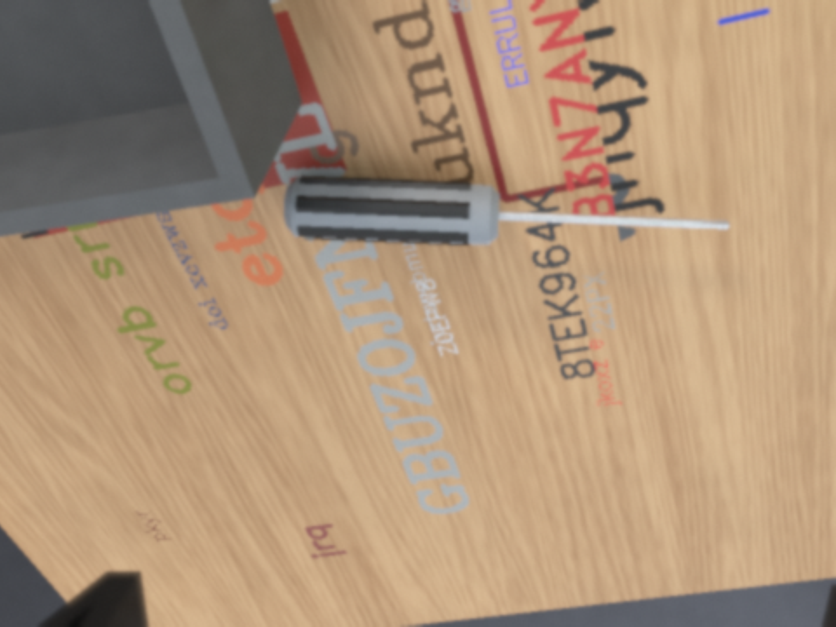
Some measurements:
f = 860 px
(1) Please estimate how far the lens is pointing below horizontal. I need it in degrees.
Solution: 53°.
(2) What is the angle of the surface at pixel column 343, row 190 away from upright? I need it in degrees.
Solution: 23°.
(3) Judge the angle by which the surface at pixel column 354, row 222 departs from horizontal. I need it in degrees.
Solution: 8°.
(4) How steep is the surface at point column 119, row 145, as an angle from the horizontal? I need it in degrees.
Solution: 90°.
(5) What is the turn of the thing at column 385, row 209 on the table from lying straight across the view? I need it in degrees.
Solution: 1°.
